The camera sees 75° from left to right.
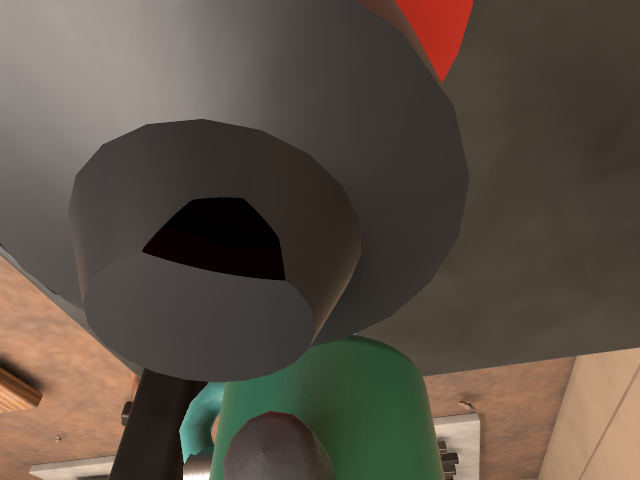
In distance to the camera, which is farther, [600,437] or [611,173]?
[600,437]

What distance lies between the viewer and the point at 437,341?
317mm

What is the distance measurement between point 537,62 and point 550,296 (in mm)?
168

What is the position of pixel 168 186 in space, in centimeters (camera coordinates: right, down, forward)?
(-0.7, -0.2, 1.9)

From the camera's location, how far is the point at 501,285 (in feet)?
0.893

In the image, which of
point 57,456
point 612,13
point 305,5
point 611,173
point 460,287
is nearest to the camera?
point 305,5

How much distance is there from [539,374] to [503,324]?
6.706 ft

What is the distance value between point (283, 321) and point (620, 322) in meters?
0.361

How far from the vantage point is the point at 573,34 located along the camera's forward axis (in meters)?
0.166

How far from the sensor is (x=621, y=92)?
0.599 feet

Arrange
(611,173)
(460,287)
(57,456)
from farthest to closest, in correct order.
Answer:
(57,456)
(460,287)
(611,173)

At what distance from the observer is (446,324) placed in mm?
302

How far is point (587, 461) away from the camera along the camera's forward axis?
201.8 centimetres

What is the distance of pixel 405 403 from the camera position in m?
0.067

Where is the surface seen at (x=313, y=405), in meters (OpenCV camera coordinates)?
(-0.001, 0.025, 0.062)

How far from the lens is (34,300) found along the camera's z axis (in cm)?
158.3

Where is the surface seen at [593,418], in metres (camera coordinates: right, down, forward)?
(1.208, 0.789, 1.845)

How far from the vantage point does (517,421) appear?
239.8cm

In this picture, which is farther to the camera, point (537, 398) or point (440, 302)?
point (537, 398)

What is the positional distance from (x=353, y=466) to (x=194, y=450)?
3.8 cm

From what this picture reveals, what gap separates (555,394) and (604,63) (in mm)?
2446

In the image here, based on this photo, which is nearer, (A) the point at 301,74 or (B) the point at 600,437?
(A) the point at 301,74

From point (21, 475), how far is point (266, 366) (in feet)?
12.862
